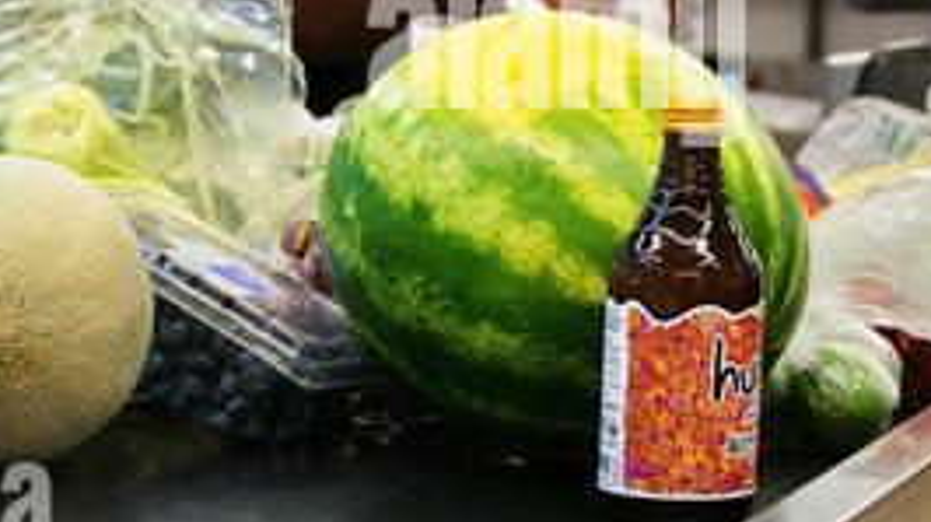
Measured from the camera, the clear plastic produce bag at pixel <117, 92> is 1.92 m away.
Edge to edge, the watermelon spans 0.24 m.
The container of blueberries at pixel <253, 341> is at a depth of 1.75 m.
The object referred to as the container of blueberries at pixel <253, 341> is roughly 0.18 m long.
